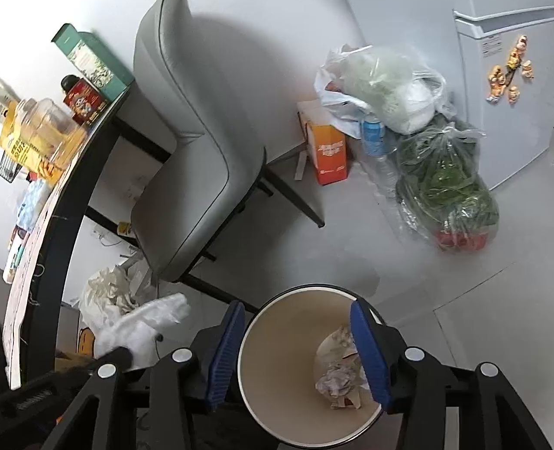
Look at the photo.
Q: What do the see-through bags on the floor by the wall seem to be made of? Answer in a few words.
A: Clear plastic
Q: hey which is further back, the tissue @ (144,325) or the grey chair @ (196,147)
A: grey chair
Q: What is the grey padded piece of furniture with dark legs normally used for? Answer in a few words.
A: Sitting on
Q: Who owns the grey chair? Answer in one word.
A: Unknown
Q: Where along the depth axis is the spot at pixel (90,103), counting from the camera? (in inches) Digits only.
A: 24.8
